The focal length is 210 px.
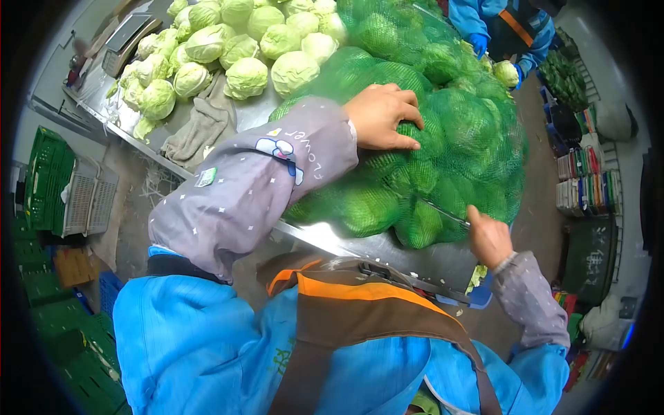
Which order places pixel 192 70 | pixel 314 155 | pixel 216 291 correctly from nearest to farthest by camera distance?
pixel 216 291 → pixel 314 155 → pixel 192 70

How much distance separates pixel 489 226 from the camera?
28.9cm

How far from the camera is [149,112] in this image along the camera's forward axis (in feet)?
1.258

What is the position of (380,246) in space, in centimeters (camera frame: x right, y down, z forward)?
(11.7, 10.9, 52.1)

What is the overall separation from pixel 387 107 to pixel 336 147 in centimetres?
9.6

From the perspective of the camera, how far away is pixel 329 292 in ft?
0.747

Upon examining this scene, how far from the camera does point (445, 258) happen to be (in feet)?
1.806

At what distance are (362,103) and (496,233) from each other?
0.978ft

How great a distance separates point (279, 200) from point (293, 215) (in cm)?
22.5

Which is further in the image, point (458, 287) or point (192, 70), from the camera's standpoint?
point (458, 287)

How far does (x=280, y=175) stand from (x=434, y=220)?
37.0 cm

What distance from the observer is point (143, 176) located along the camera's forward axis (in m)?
1.113

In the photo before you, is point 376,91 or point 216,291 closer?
point 216,291

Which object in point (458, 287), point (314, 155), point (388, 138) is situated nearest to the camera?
point (314, 155)

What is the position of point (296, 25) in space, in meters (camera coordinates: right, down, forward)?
(-0.111, -0.522, 0.454)

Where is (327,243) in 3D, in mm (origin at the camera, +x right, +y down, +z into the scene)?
(-15, 94, 492)

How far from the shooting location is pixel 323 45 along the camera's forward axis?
1.506ft

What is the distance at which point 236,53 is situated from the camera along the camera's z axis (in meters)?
0.421

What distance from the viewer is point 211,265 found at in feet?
0.438

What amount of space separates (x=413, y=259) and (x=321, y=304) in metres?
0.404

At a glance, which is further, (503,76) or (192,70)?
(503,76)

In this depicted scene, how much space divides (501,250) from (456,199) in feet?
0.662

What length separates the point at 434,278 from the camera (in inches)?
21.39
